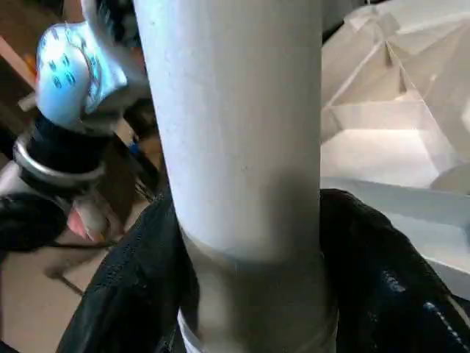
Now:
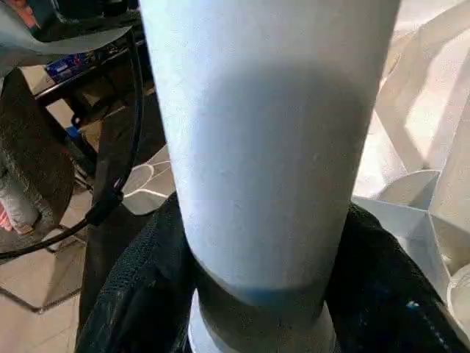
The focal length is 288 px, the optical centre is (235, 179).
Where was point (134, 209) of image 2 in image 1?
hidden
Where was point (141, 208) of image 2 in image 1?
hidden
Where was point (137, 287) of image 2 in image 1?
on the gripper
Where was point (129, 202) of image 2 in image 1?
hidden
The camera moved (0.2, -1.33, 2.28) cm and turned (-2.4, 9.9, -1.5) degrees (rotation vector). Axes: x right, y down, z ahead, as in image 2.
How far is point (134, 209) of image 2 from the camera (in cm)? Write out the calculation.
Match in image 1: hidden, so can't triangulate
Depth by eye ~ 32.7 cm
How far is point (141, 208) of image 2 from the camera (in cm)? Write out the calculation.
Match in image 1: hidden, so can't triangulate
Depth by eye ~ 32.3 cm
